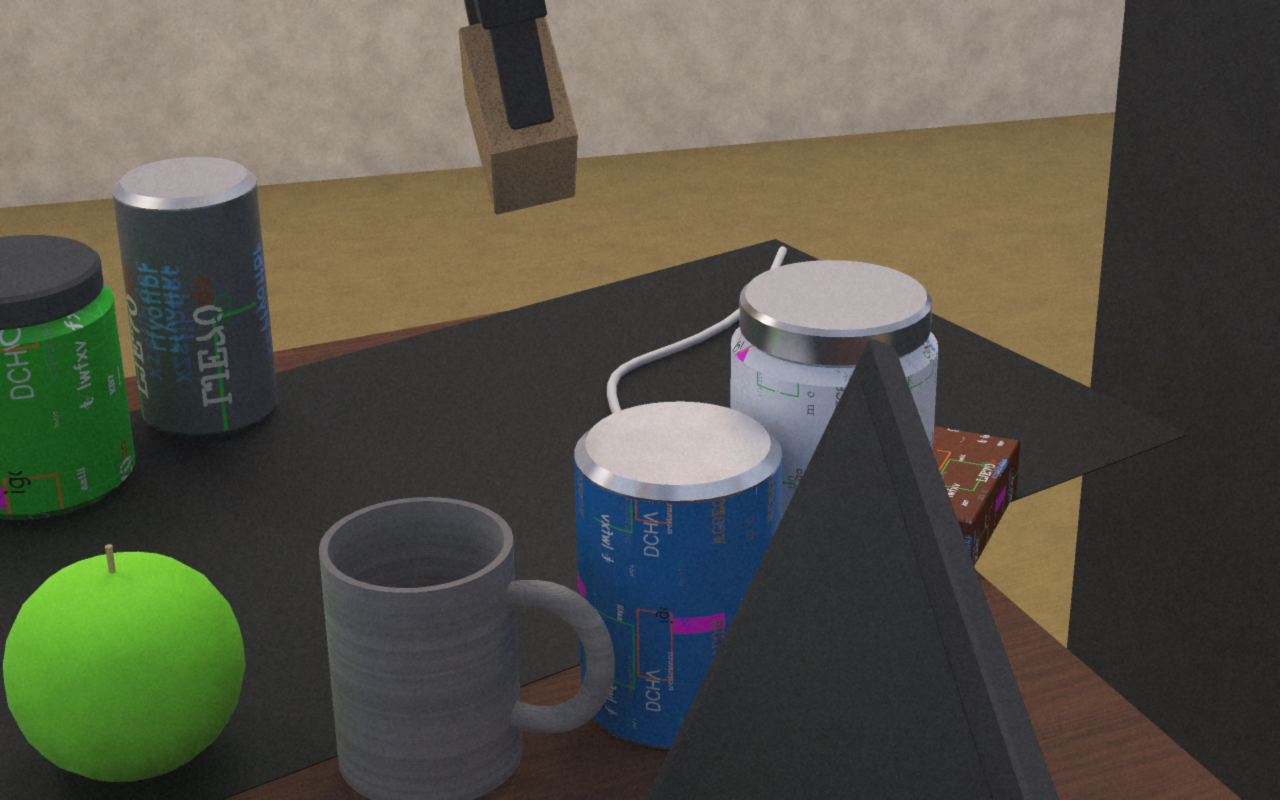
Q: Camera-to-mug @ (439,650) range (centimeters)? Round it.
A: ~69 cm
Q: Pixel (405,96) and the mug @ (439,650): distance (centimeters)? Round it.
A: ~311 cm
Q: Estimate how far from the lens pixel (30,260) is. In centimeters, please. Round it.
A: ~90 cm
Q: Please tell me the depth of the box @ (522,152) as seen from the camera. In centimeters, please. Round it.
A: ~76 cm
